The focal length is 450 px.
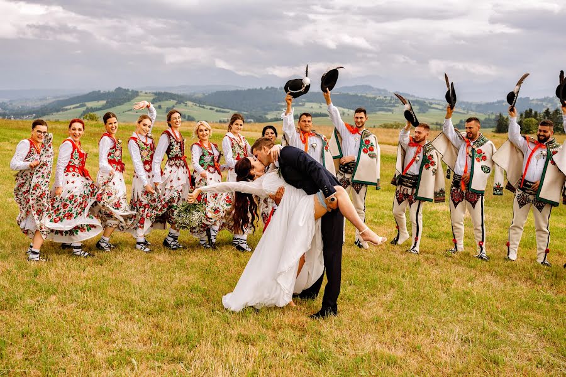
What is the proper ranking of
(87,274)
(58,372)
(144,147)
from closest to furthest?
(58,372) → (87,274) → (144,147)

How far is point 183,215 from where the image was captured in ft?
25.8

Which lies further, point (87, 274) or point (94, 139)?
point (94, 139)

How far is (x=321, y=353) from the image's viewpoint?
4.77 meters

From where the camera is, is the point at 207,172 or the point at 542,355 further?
the point at 207,172

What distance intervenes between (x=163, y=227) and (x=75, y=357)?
4475 mm

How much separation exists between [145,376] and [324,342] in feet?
6.35

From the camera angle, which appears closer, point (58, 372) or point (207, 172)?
point (58, 372)

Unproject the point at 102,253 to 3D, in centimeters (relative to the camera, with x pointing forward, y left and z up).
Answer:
(808, 328, -118)

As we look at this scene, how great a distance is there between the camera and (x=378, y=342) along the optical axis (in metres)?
5.12

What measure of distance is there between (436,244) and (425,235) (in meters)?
1.07

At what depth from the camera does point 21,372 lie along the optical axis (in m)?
4.29

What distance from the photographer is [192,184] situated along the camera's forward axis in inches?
343

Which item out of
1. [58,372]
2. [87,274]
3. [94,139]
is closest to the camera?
[58,372]

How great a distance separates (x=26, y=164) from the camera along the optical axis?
23.5 ft

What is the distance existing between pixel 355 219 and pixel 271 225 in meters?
1.08

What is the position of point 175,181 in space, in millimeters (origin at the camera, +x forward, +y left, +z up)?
(8422, 2038, 137)

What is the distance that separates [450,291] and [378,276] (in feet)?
3.68

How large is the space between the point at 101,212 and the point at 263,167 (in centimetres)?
382

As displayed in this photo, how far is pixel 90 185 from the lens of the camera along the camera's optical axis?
25.7 feet

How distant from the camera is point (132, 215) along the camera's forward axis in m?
8.37

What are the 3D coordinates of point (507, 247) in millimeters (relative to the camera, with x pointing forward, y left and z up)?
(8984, -4532, -1185)

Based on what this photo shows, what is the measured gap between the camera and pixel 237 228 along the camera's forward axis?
20.5 feet
